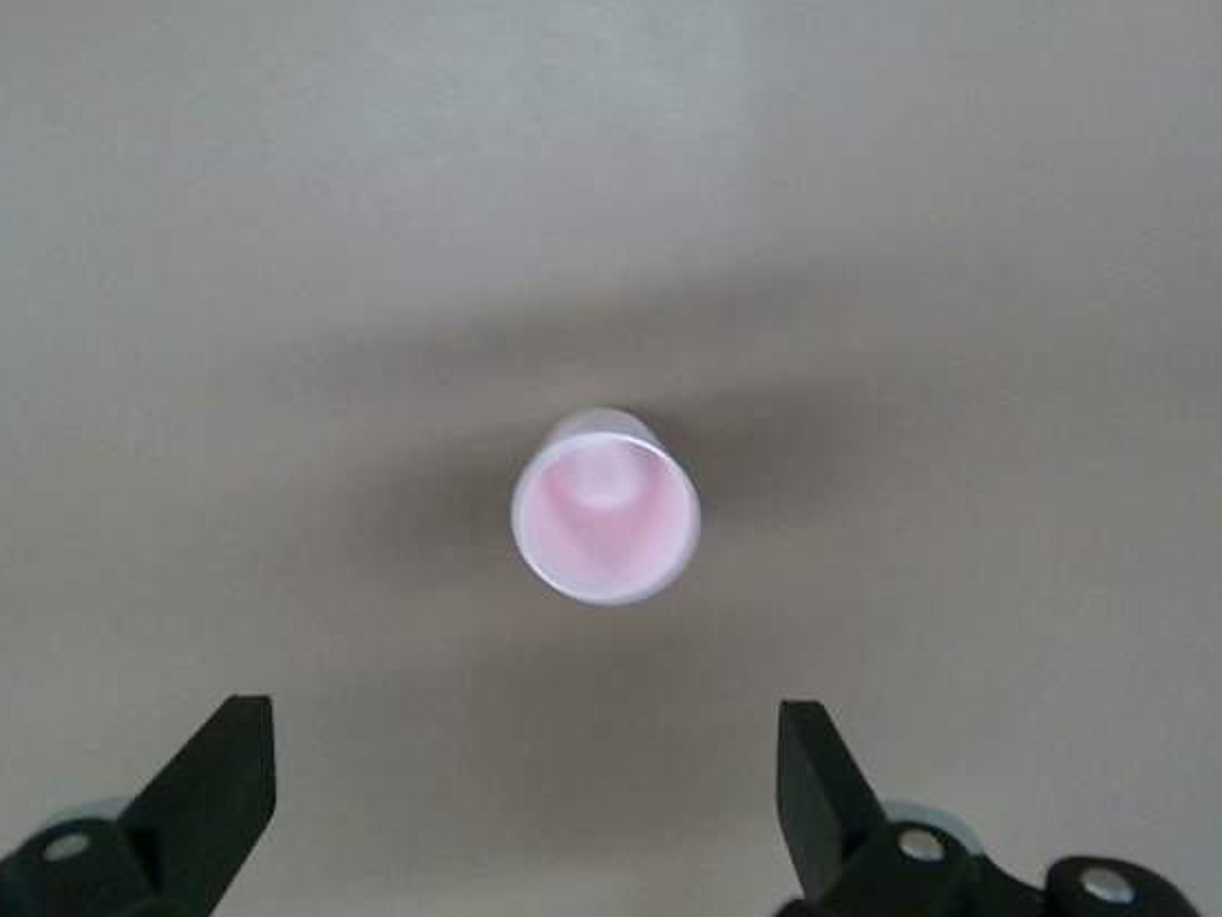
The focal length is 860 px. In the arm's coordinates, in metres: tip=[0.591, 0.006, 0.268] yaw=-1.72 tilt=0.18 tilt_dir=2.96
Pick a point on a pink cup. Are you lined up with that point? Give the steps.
Pink cup: at (604, 502)
Going straight down, the gripper lands at: (566, 372)
Error right in the image ~ 0.018 m
Error up in the image ~ -0.064 m
Image right, in the arm's axes = (cos(yaw), sin(yaw)) = (cos(-1.72), sin(-1.72)) = (-0.149, -0.989)
Image up, in the arm's axes = (-sin(yaw), cos(yaw)) = (0.989, -0.149)
Move = error right * image right + error up * image up = 0.018 * (-0.149, -0.989) + (-0.064) * (0.989, -0.149) = (-0.066, -0.008) m
Goal = tip + move = (0.591, 0.006) + (-0.066, -0.008) = (0.525, -0.002) m
Length of the move = sqrt((-0.066)**2 + (-0.008)**2) = 0.066 m
Lined up (within 0.02 m)? 0.066 >= 0.02, so no
